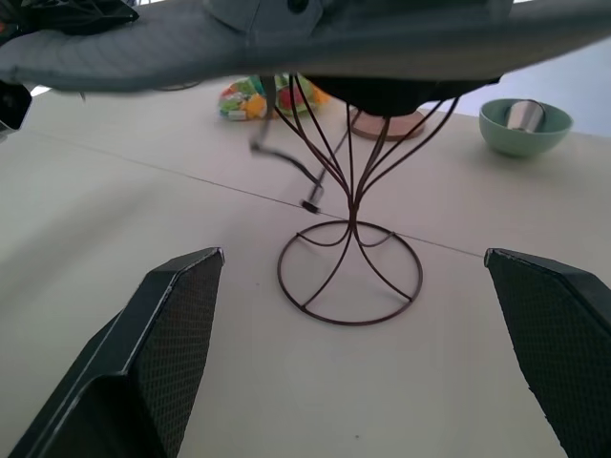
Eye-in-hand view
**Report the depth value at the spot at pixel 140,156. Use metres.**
0.554 metres

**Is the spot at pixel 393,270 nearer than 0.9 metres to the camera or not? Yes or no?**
yes

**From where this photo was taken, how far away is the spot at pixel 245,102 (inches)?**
24.1 inches

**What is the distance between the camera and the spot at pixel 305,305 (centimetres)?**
33.5 centimetres

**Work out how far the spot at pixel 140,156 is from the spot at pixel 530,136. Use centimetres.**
53.5 centimetres

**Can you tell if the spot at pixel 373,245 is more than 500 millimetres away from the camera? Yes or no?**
no

